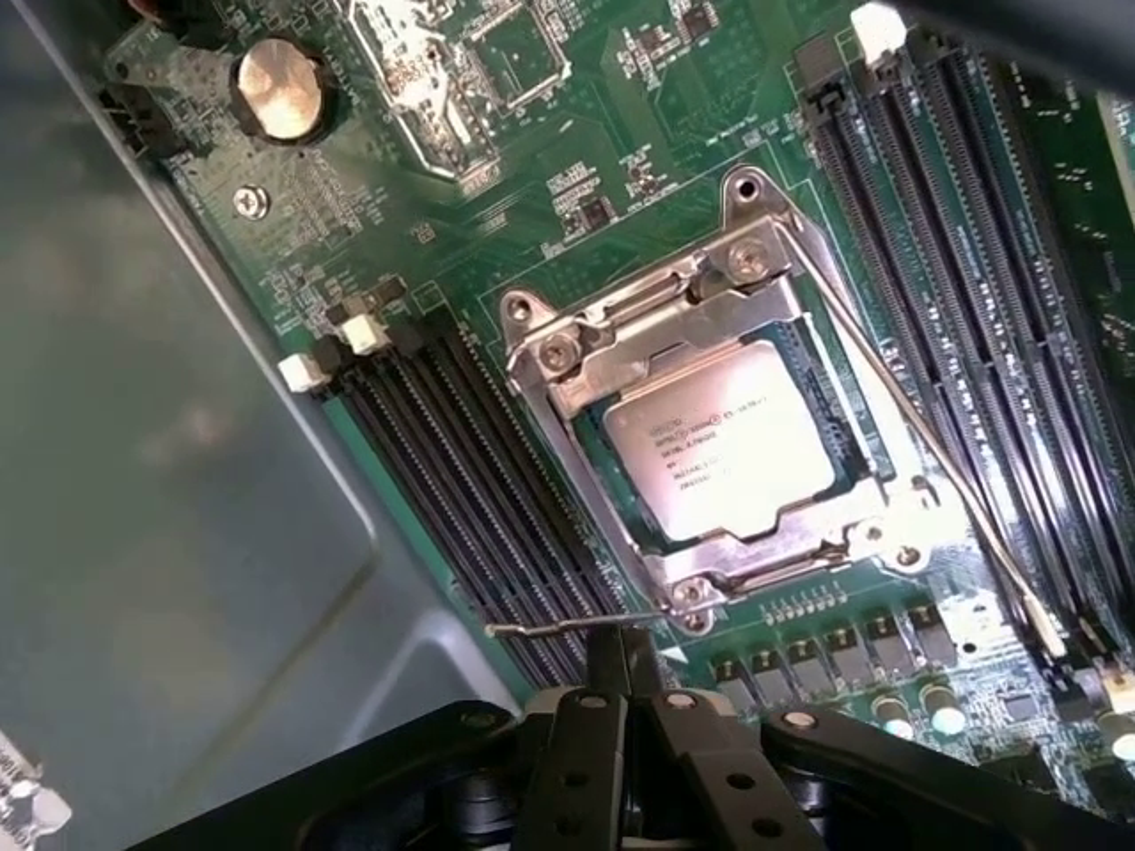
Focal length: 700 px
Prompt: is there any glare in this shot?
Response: yes, bright glare on the shiny metal

Prompt: What width must the gripper clear to close on the cpu near (724,438)?
Response: 0.043 meters.

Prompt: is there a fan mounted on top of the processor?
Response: no, its top is bare

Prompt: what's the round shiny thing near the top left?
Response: it's a coin cell battery sitting in a black holder on the board.

